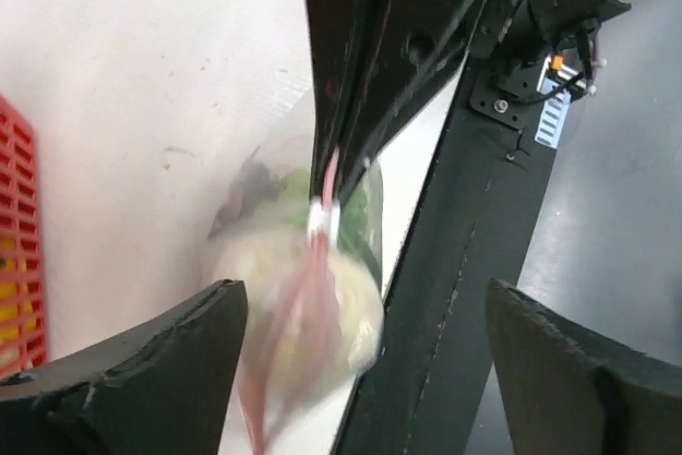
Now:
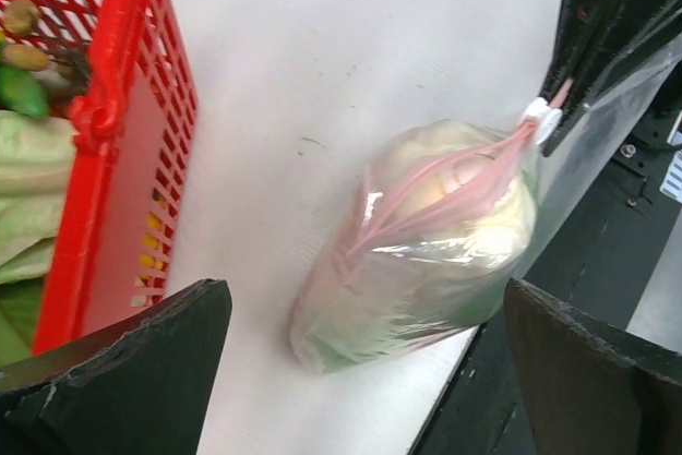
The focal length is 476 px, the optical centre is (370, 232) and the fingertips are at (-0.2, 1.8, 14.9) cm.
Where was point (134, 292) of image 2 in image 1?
[1, 354]
